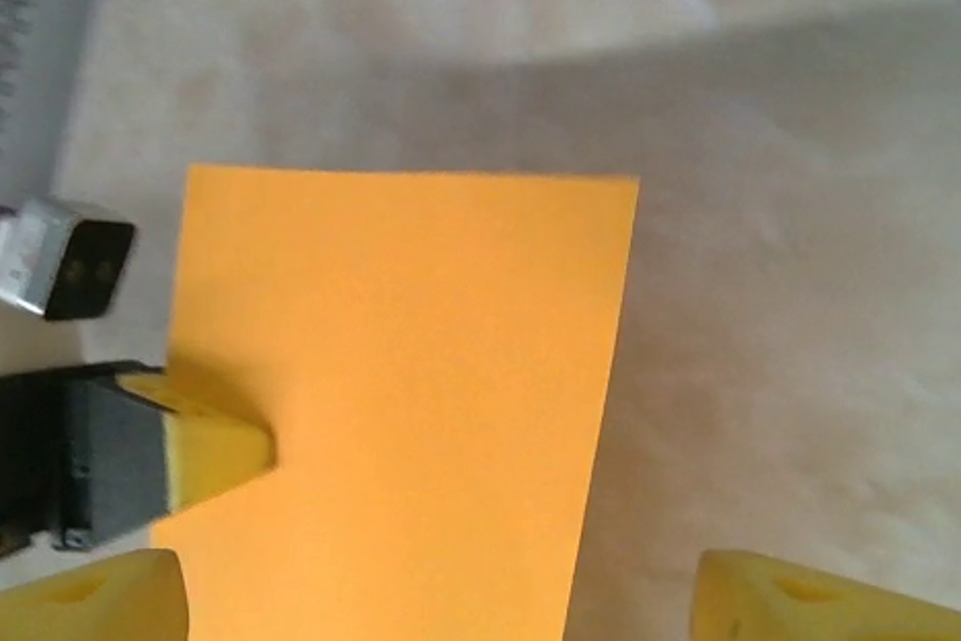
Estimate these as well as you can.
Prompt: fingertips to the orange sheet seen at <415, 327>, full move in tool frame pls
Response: Left: 0.6 cm, down: 4.9 cm, forward: 15.3 cm

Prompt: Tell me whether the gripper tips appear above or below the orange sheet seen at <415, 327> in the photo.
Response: Below

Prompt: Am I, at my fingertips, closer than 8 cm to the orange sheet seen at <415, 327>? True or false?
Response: False

